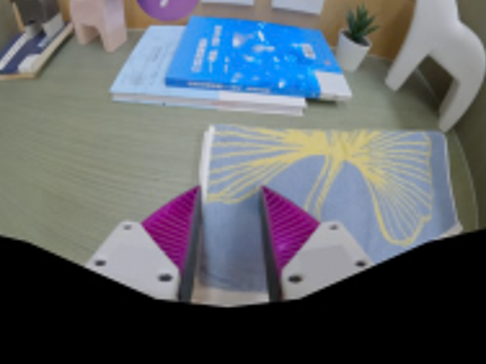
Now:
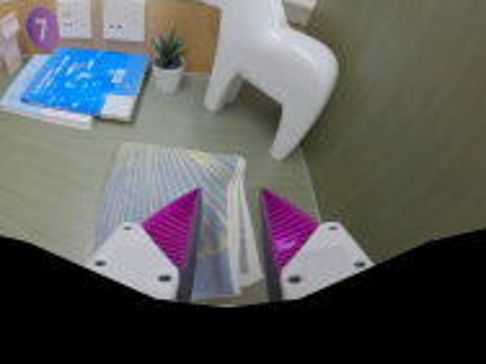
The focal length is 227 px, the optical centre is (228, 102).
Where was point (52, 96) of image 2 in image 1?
[235, 74]
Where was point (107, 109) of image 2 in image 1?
[325, 88]
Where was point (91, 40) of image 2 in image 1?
[252, 7]
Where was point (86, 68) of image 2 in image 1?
[259, 40]
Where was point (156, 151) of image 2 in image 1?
[388, 131]
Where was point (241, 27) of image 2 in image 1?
[437, 13]
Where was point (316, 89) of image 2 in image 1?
[481, 70]
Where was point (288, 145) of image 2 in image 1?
[454, 117]
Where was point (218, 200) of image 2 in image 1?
[437, 168]
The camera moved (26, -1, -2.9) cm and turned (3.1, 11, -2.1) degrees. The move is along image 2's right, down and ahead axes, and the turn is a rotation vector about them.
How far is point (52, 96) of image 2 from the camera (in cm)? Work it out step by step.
Same point in image 1: (235, 74)
Lens distortion: too large to triangulate
Estimated depth ≈ 30.3 cm
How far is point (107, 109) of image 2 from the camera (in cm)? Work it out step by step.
Same point in image 1: (325, 88)
Lens distortion: too large to triangulate
Estimated depth ≈ 31.9 cm
